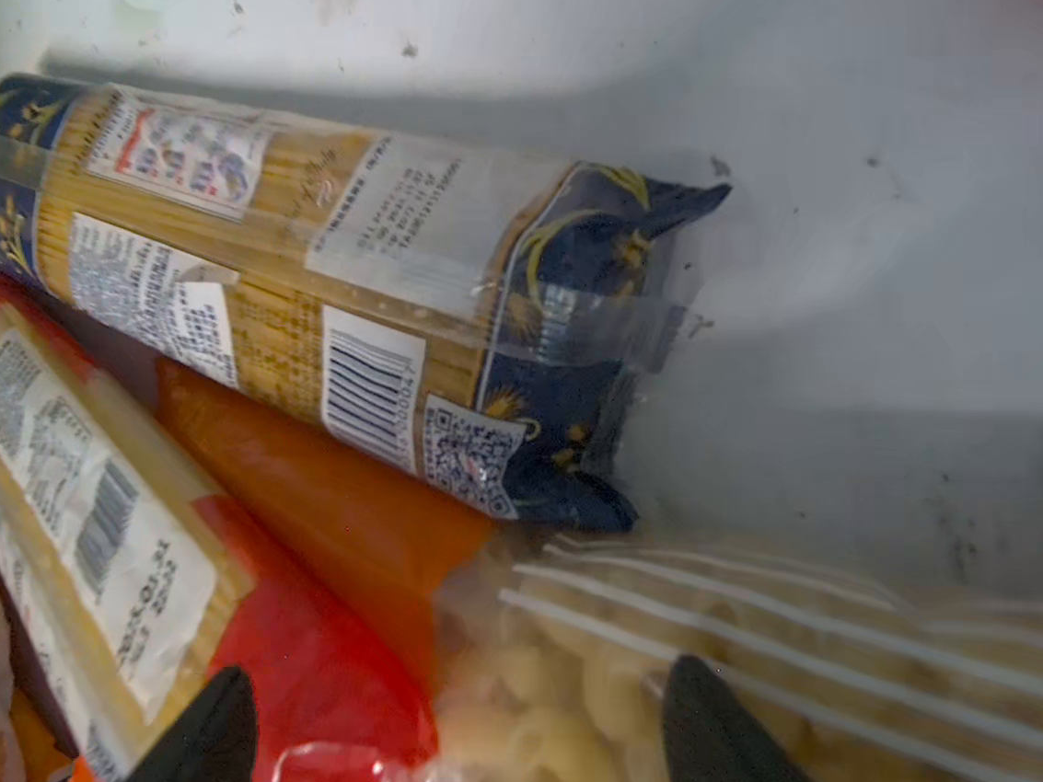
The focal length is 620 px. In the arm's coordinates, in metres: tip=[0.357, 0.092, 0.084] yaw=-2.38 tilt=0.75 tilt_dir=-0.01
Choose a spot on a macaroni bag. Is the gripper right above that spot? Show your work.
Macaroni bag: at (840, 680)
Spot straight below the gripper: (494, 651)
Offset right in the picture: about 0.051 m
Offset up in the picture: about 0.007 m (as if seen from straight overhead; perspective puts the point's pixel below the landing spot)
Picture right, in the arm's axes = (cos(yaw), sin(yaw)) = (cos(-2.38), sin(-2.38)) = (-0.724, -0.690)
Picture up, in the arm's axes = (-sin(yaw), cos(yaw)) = (0.690, -0.724)
Move = offset right * picture right + offset up * picture up = 0.051 * (-0.724, -0.690) + 0.007 * (0.690, -0.724) = (-0.032, -0.040) m
New position = tip + move = (0.357, 0.092) + (-0.032, -0.040) = (0.325, 0.052) m
Distance to move = sqrt((-0.032)^2 + (-0.040)^2) = 0.051 m
Lined up (within 0.02 m)? 0.051 >= 0.02, so no
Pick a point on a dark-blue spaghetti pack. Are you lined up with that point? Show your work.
Dark-blue spaghetti pack: at (314, 296)
Spot straight below the gripper: (494, 651)
Offset right in the picture: about -0.051 m
Offset up in the picture: about 0.061 m
Picture right, in the arm's axes = (cos(yaw), sin(yaw)) = (cos(-2.38), sin(-2.38)) = (-0.724, -0.690)
Picture up, in the arm's axes = (-sin(yaw), cos(yaw)) = (0.690, -0.724)
Move = offset right * picture right + offset up * picture up = -0.051 * (-0.724, -0.690) + 0.061 * (0.690, -0.724) = (0.079, -0.009) m
New position = tip + move = (0.357, 0.092) + (0.079, -0.009) = (0.436, 0.083) m
Distance to move = sqrt(0.079^2 + (-0.009)^2) = 0.080 m
Lined up (within 0.02 m)? 0.080 >= 0.02, so no
